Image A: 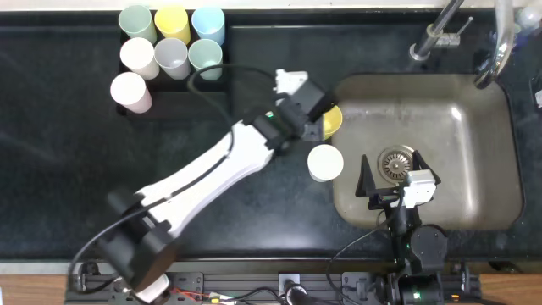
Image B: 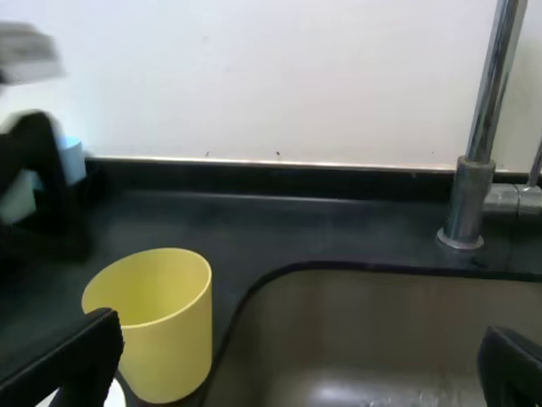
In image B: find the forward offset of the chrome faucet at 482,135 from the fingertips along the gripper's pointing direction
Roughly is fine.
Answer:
11 inches
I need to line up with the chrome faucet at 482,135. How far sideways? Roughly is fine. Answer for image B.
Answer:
right 7 inches
